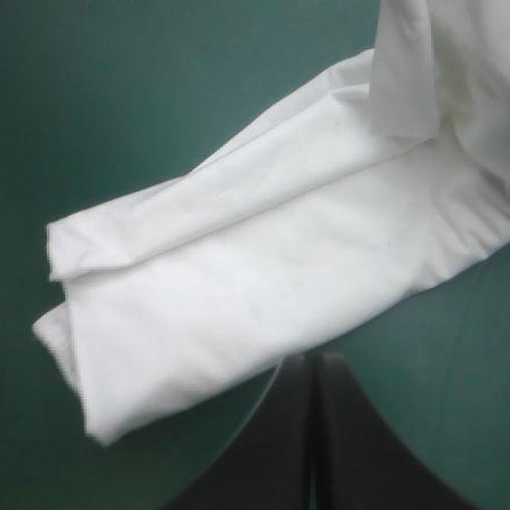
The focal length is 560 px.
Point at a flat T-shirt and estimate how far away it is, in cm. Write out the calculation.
Pixel: (261, 287)
Endpoints: (301, 87), (430, 288)
Size in the image = √((430 - 301)² + (288 - 87)²) = 239 px
Real size ≈ 15.2 cm
Depth = focal length × real size / size in the image = 560 × 15.2 / 239 = 35.6 cm
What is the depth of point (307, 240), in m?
0.35
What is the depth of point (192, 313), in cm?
33.1
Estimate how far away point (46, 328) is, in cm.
34.8
